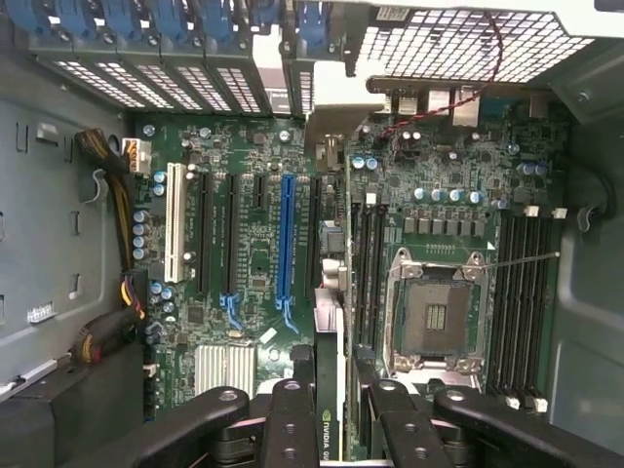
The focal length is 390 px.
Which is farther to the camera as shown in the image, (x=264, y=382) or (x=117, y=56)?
(x=264, y=382)

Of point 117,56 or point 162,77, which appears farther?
point 162,77

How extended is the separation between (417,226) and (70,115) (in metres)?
0.23

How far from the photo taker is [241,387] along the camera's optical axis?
28.9cm

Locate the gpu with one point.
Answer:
(330, 429)

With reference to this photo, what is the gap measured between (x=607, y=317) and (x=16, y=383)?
0.34 m

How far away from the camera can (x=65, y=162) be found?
8.49 inches

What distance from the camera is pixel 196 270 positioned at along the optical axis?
0.28 m

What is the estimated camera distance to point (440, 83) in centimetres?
24.7

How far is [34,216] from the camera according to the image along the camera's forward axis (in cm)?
19.4

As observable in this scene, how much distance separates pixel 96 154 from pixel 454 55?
0.676 feet

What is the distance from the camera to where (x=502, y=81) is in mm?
241

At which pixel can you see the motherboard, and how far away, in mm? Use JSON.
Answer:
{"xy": [253, 283], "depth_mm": 288}

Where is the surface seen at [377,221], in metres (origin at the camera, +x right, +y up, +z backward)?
(0.049, 0.012, -0.281)

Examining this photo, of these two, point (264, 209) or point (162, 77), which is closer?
point (162, 77)

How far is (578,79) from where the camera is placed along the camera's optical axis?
0.692 feet

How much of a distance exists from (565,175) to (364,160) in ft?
0.50

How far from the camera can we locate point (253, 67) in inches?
7.33

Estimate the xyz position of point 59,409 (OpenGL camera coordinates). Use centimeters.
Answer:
(-12.1, -8.2, -18.3)
